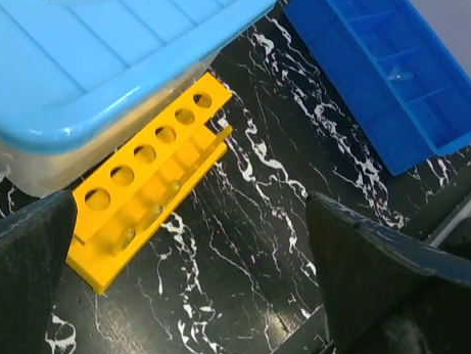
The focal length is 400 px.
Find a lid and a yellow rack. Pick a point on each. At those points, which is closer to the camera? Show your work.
Lid: at (72, 6), depth ≈ 30.8 cm
Yellow rack: at (140, 185), depth ≈ 36.0 cm
Depths: 30.8 < 36.0
Closer to the camera: lid
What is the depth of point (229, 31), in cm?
35.3
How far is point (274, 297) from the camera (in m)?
0.456
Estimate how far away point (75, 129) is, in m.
0.258
